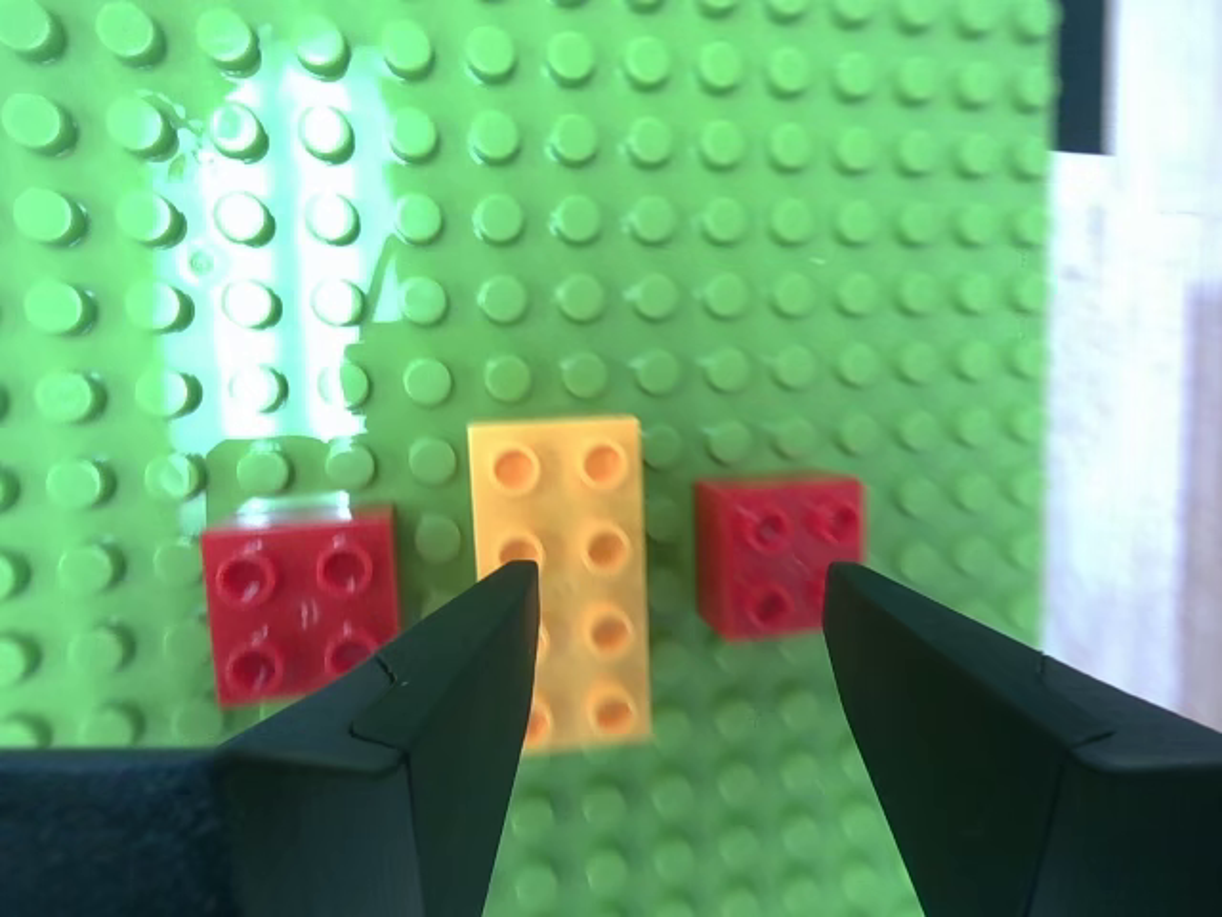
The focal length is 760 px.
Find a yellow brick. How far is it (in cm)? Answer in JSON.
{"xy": [558, 495], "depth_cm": 14.5}
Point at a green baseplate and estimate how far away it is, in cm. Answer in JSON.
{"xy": [302, 243], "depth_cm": 14.8}
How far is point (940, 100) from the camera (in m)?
0.177
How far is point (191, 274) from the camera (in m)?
0.144
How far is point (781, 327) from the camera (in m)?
0.173
